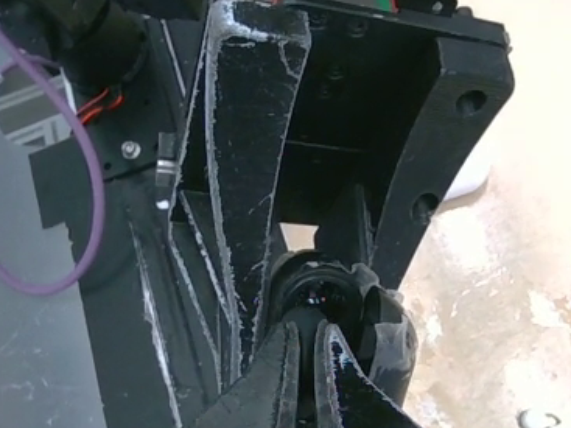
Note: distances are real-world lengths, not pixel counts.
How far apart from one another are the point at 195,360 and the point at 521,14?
336 mm

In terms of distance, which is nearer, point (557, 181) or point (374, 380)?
point (374, 380)

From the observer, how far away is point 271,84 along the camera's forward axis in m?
0.142

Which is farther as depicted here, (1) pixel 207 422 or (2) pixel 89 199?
(2) pixel 89 199

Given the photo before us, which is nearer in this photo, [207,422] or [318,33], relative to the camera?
[207,422]

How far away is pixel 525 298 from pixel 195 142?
0.276 metres

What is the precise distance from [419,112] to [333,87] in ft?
0.081

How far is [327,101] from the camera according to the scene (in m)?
0.168

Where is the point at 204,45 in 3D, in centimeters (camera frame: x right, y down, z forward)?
(-1.9, -3.9, 14.8)

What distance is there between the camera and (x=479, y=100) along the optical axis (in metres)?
0.153

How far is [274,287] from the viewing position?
164 mm

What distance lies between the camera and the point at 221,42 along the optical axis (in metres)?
0.134

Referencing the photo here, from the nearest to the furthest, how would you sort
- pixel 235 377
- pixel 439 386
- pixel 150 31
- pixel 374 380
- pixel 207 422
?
pixel 207 422 → pixel 374 380 → pixel 235 377 → pixel 439 386 → pixel 150 31

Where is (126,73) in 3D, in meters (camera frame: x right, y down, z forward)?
(-0.118, -0.104, 0.472)

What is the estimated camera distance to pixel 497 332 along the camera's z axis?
0.373 meters

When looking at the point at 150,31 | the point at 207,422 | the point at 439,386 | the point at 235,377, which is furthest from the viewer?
the point at 150,31

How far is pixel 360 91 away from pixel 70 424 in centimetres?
33.7

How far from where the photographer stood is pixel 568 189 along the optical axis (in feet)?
1.293

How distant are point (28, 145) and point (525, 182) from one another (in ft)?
1.215

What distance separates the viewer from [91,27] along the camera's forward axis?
1.370 ft

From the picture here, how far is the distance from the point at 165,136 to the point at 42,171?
0.105m

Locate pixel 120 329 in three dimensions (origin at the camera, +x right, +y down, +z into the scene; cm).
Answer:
(-11.3, 7.9, 42.0)

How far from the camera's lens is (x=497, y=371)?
365mm
